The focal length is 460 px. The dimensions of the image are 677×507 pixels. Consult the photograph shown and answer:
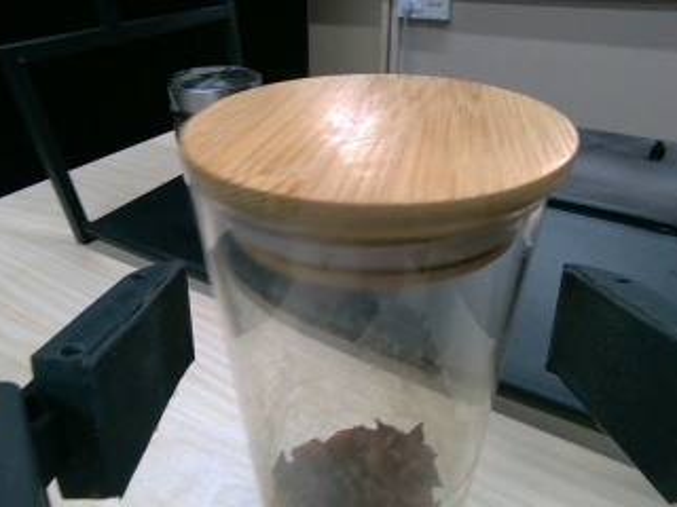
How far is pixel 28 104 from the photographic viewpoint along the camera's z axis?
275 mm

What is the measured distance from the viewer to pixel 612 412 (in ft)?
0.265

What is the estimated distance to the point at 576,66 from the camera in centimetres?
131.2

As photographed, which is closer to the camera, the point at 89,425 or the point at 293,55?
the point at 89,425

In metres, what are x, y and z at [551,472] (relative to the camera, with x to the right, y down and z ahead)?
(0.087, 0.090, 0.190)

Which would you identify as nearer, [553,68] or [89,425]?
[89,425]

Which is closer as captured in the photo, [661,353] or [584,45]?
[661,353]

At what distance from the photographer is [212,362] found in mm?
239

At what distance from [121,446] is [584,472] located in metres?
0.191

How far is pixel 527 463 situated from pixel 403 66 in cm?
159.6

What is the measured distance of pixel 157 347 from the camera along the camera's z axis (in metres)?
0.078

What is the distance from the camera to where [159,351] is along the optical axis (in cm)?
7.9

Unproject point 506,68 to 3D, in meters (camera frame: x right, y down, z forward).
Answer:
(0.515, -0.568, 1.418)

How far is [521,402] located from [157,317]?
19.3 centimetres

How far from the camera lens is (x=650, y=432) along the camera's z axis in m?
0.072

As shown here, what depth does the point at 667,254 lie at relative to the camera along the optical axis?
29.8 centimetres

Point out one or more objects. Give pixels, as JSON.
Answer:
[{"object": "little brown-orange dried matter", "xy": [356, 467]}]

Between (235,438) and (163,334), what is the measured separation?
0.462ft
